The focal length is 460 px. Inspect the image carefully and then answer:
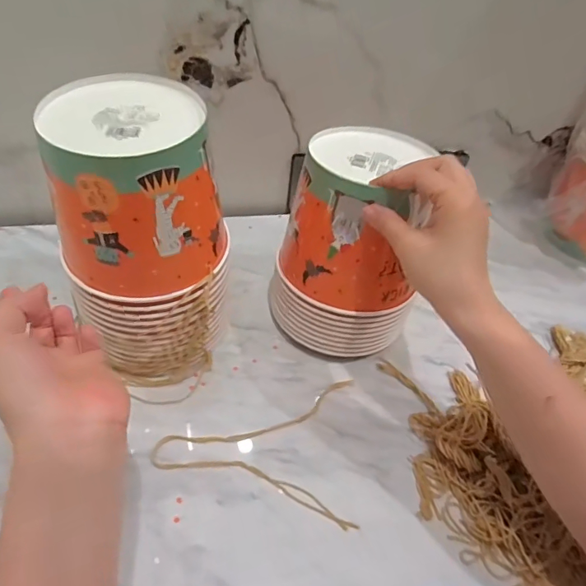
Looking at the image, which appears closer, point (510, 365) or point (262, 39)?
point (510, 365)

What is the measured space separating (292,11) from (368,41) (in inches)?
3.81

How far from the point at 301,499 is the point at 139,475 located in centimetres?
15.2

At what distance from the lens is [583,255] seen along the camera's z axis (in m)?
0.680

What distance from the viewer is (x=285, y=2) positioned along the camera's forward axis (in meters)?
0.509

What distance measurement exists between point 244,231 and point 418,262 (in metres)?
0.349

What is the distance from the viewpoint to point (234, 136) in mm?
853

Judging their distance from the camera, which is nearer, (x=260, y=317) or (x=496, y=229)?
(x=260, y=317)

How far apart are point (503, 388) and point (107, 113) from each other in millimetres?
377

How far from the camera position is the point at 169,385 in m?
0.486

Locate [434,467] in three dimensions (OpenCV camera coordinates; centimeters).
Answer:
(13.8, 17.1, 45.1)

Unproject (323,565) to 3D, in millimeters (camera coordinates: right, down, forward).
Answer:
(25, 235, 388)

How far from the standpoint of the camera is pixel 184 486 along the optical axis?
41.8 centimetres

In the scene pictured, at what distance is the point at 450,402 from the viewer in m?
0.506

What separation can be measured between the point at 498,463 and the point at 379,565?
5.78 inches

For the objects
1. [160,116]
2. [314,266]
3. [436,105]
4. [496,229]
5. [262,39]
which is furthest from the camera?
[496,229]

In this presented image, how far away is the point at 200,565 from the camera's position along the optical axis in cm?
38.0

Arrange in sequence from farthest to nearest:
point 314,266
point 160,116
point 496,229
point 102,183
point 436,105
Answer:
point 496,229 > point 436,105 > point 314,266 > point 160,116 > point 102,183

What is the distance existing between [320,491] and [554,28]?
1.980ft

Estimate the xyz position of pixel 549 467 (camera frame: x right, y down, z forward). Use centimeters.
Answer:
(19.1, 13.1, 34.8)

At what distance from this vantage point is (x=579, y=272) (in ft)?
2.217

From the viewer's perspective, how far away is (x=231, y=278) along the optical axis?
0.598 meters

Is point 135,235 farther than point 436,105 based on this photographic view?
No
